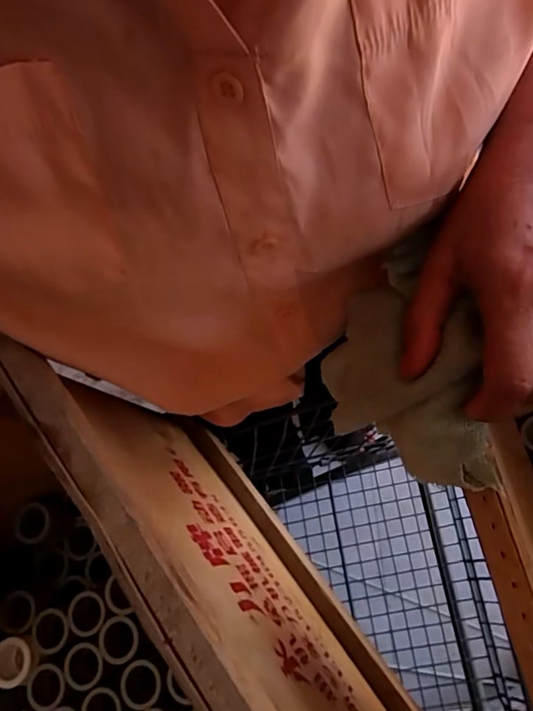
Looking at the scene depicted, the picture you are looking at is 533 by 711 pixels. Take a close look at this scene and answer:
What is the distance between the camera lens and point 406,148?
8.46 inches

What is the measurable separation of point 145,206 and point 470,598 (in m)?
0.80

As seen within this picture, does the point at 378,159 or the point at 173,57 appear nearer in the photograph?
the point at 173,57

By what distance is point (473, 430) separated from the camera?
0.809 feet

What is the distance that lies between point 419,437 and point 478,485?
3.7cm

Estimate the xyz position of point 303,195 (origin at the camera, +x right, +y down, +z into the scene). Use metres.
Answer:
(0.016, -0.066, 0.213)

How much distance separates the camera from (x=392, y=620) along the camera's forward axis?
75.0 cm

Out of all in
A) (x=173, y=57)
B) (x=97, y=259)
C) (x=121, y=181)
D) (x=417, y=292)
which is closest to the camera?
(x=173, y=57)

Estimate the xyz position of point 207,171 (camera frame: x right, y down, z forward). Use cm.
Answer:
(-2.2, -6.9, 19.7)

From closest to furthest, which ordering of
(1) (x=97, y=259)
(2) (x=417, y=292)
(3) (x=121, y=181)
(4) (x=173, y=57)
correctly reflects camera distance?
1. (4) (x=173, y=57)
2. (3) (x=121, y=181)
3. (1) (x=97, y=259)
4. (2) (x=417, y=292)

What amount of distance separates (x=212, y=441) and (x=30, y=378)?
0.763ft

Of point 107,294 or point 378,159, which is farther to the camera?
point 107,294

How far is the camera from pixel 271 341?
1.004 ft

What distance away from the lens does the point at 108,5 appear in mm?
152

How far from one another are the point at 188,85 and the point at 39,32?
4.5 cm

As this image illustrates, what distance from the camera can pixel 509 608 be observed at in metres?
0.22

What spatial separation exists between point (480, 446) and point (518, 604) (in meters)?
0.07

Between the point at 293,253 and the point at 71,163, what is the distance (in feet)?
0.32

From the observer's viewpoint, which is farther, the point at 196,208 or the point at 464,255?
the point at 464,255

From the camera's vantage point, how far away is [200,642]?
0.712 ft

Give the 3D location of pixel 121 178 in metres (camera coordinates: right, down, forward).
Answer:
(-0.053, -0.066, 0.196)

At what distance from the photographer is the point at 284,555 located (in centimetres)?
43.6

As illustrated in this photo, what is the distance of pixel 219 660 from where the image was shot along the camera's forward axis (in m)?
0.21
